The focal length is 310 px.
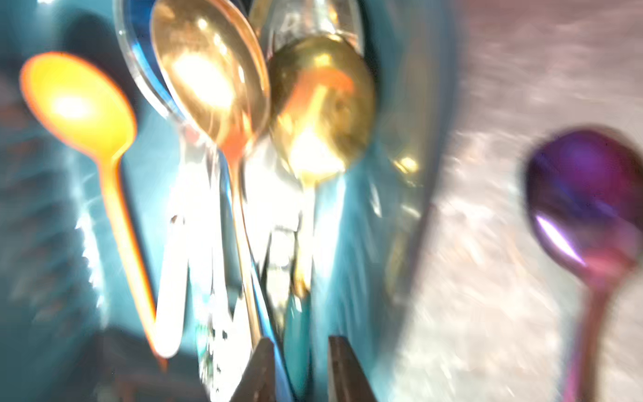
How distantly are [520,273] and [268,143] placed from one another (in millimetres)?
136

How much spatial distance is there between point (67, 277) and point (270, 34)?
0.160m

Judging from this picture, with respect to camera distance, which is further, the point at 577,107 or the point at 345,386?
the point at 577,107

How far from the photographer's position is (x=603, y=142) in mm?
134

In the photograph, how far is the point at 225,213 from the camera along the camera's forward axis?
0.455 feet

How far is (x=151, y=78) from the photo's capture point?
0.106 meters

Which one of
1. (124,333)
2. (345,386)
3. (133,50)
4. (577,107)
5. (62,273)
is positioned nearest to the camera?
(345,386)

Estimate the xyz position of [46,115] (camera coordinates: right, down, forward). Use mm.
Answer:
(-113, -33, 119)

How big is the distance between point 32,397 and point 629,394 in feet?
1.036

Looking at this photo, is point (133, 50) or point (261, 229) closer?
point (133, 50)

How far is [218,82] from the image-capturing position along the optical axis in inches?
3.80

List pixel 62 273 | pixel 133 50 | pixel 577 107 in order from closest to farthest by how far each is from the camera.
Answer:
pixel 133 50, pixel 577 107, pixel 62 273

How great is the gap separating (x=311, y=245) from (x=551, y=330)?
134mm

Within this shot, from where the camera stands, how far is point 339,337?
9.6cm

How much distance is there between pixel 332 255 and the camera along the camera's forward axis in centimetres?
15.8

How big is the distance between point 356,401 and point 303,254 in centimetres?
7.8

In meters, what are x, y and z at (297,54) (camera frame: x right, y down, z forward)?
(-0.008, -0.046, 0.104)

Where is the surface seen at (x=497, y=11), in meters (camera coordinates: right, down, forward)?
(0.064, -0.065, 0.116)

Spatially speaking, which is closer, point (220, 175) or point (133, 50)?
point (133, 50)

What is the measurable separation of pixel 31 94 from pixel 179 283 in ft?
0.329

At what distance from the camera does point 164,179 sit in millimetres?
146

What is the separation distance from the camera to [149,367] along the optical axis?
19.6cm

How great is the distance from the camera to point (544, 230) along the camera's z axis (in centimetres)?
14.3
